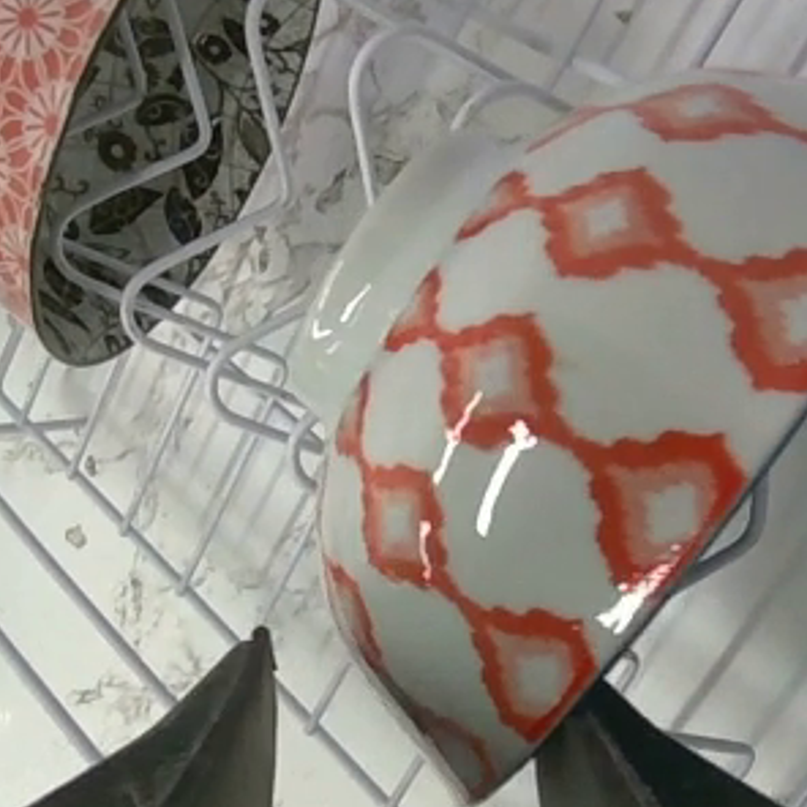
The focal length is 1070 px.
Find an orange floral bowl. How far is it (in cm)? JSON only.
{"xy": [647, 301], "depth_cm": 10.6}
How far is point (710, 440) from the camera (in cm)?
10.0
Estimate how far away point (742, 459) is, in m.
0.098
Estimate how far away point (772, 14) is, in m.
0.231
